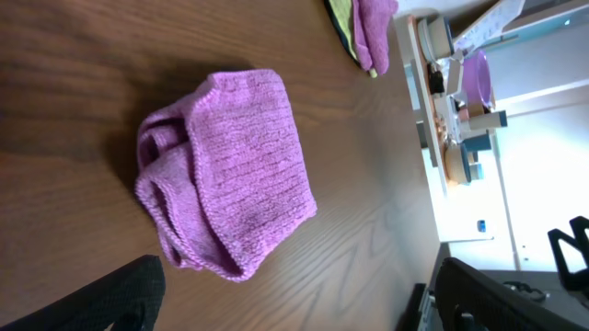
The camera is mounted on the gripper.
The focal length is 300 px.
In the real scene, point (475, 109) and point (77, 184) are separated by 1.992 metres, point to point.
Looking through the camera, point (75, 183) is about 0.155 metres away.
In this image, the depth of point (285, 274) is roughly 0.287 metres.
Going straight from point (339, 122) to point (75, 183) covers 0.346 metres.
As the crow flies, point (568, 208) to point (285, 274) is 3.577 metres.
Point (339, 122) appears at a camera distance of 0.442 metres.
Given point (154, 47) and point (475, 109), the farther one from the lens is point (475, 109).
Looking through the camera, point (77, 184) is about 0.156 metres away.
